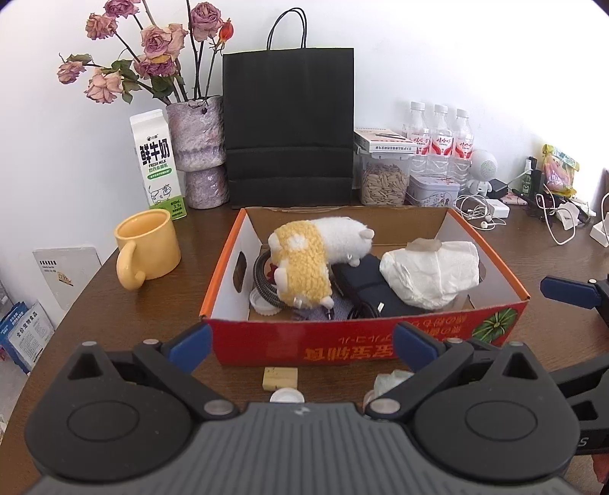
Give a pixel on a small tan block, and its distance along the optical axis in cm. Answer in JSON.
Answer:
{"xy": [278, 377], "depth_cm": 24.1}

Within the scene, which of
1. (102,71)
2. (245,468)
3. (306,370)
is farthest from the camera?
(102,71)

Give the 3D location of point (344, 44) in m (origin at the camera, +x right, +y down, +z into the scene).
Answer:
(0.091, -0.460, 0.494)

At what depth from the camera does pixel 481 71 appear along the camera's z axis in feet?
1.63

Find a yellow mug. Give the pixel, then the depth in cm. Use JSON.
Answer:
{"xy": [146, 248], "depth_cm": 35.7}

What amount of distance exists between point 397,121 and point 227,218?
0.44 meters

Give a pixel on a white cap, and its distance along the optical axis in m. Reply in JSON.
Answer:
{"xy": [287, 396], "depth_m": 0.227}

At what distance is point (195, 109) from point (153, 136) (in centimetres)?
9.5

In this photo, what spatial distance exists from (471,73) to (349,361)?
2.324 feet

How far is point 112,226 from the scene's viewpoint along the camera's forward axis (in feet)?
2.41

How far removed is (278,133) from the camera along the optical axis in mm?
512

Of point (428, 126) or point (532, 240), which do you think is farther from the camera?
point (428, 126)

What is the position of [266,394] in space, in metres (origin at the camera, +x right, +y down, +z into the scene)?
(-0.033, 0.129, 0.238)

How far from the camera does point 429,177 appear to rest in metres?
0.57

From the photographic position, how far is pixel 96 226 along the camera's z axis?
2.413ft

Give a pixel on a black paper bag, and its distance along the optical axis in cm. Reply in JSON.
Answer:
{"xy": [289, 126], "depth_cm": 50.3}

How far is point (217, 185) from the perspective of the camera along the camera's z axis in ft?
1.91

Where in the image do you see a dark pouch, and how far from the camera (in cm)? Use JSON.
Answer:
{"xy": [365, 281], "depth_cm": 31.1}

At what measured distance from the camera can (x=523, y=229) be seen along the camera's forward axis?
19.67 inches

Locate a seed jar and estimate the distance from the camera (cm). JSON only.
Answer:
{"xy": [385, 178], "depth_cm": 54.6}

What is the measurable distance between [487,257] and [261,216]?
0.32 metres

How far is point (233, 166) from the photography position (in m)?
0.55

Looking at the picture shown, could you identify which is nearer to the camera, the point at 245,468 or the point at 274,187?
the point at 245,468
